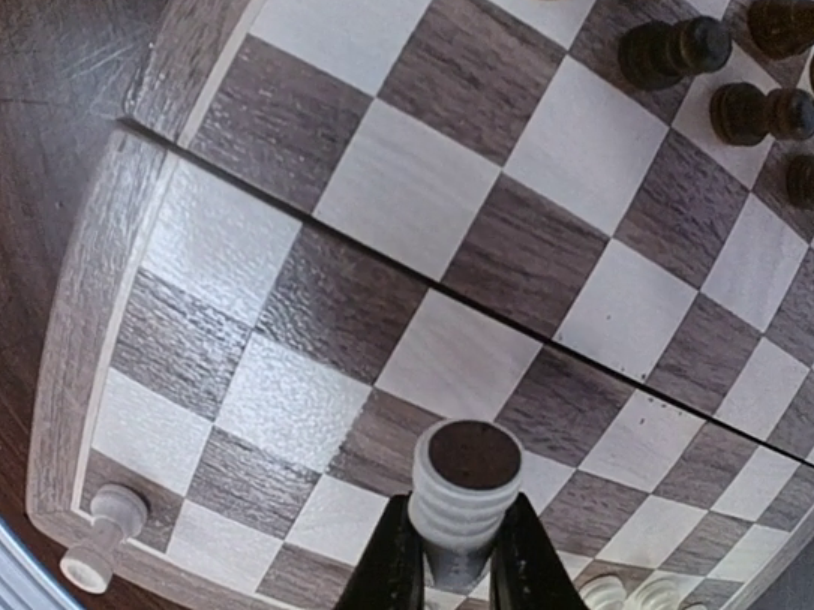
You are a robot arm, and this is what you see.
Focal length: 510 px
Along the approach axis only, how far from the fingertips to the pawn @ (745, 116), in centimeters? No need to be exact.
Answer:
Approximately 4 centimeters
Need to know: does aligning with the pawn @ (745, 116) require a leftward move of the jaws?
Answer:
No
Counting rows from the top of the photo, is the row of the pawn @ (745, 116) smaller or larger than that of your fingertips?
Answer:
Smaller
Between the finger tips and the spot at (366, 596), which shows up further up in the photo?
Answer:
The finger tips
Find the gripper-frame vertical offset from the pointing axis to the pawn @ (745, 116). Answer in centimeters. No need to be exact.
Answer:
Up by 7 centimeters
